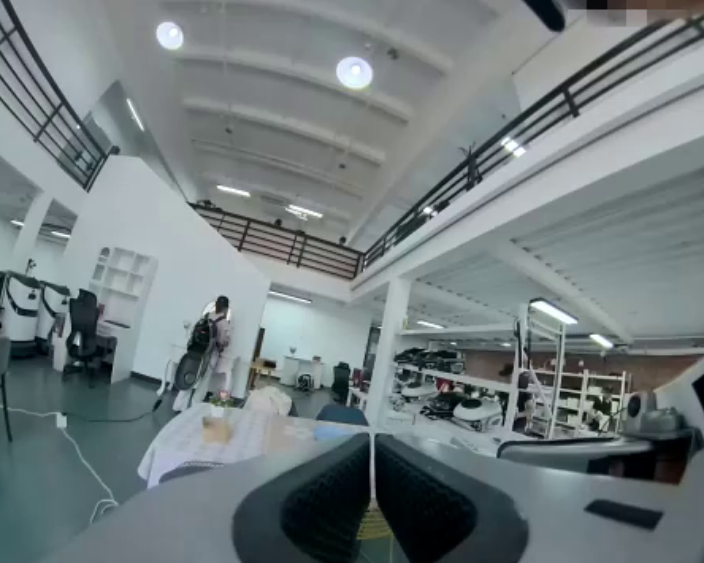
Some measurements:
Along the optical axis, what's the offset from the table @ (179, 446) to the point at (232, 268), in centimeters?
298 cm.

